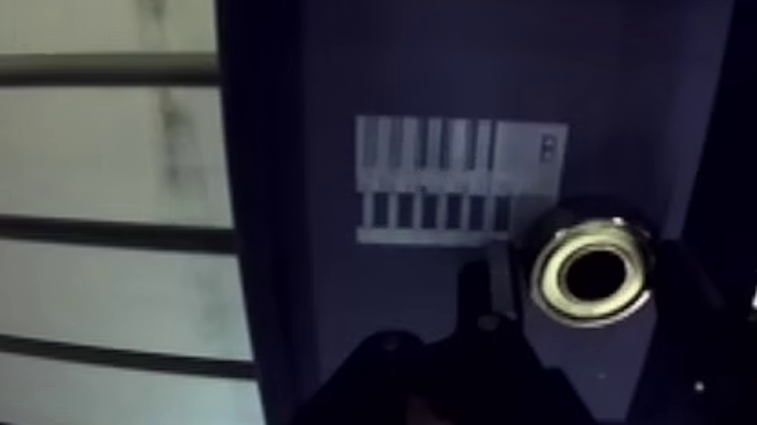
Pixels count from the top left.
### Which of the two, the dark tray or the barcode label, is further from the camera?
the barcode label

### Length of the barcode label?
about 2.0 inches

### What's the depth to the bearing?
about 7.1 inches

